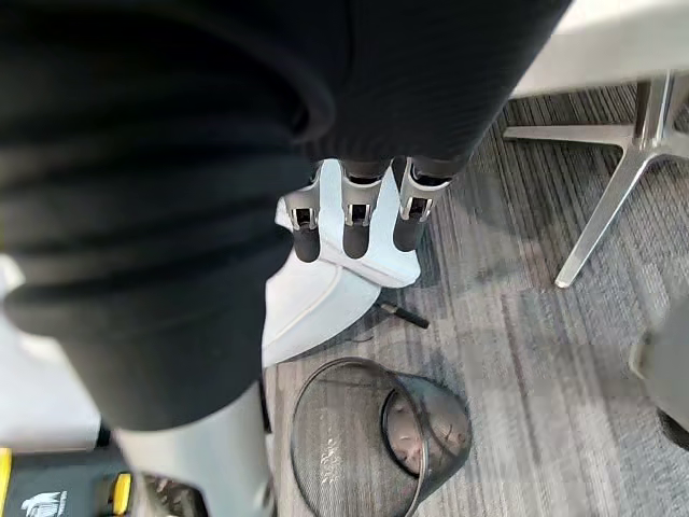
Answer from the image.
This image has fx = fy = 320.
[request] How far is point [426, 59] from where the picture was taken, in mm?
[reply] 53 millimetres
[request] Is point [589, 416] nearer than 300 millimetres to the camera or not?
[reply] no
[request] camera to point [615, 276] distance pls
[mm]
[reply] 496 millimetres
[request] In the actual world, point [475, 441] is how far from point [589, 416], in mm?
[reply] 178 millimetres
